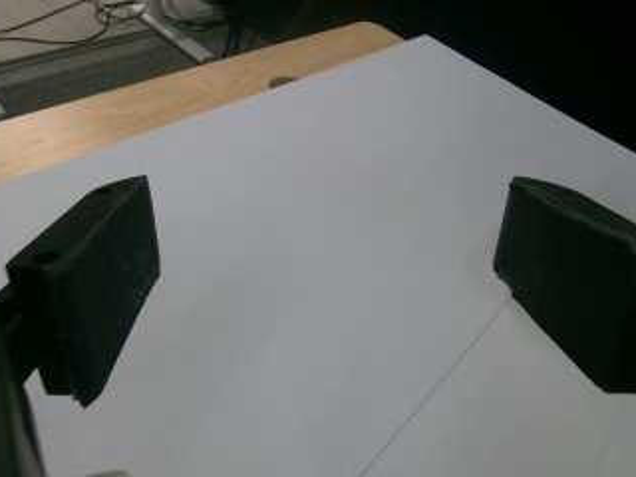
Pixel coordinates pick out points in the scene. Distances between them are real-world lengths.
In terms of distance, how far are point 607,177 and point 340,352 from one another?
38.2 cm

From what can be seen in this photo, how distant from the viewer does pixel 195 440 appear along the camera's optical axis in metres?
0.22

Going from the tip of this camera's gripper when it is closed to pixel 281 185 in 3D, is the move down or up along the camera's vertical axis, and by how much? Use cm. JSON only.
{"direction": "up", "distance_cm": 3.9}

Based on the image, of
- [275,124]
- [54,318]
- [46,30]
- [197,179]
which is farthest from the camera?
[46,30]

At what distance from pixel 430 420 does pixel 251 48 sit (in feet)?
6.38

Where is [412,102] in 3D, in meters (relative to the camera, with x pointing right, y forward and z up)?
(0.105, 0.489, 0.153)

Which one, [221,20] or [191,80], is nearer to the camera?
[191,80]

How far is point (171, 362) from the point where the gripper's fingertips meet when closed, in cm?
17.3

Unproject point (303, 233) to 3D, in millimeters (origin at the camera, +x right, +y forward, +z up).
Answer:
(-12, 324, 4)

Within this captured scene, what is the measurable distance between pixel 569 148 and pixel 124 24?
196.7 centimetres

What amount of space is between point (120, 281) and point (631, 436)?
1.056 ft

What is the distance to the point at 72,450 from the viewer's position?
0.663ft

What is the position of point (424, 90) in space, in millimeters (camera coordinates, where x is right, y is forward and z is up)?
(125, 514, 175)

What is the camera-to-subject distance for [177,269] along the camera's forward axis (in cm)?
28.2

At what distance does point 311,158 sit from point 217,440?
0.806 ft

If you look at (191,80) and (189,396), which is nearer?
(189,396)

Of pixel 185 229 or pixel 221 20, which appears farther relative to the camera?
pixel 221 20

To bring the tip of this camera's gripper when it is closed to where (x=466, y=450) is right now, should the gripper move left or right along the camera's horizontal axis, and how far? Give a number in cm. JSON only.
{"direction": "right", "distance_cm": 8.3}

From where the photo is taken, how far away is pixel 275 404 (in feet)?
0.78

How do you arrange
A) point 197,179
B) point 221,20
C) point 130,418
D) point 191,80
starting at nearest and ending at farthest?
point 130,418, point 197,179, point 191,80, point 221,20

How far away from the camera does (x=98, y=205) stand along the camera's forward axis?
83 mm

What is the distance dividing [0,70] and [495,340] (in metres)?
1.85

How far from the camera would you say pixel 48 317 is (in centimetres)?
6.7

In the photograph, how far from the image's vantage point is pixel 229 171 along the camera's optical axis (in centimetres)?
35.3

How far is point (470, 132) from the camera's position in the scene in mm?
472

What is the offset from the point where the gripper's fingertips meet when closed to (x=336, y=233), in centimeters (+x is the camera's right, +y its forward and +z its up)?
(1.4, 22.4, -0.1)

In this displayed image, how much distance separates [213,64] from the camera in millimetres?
500
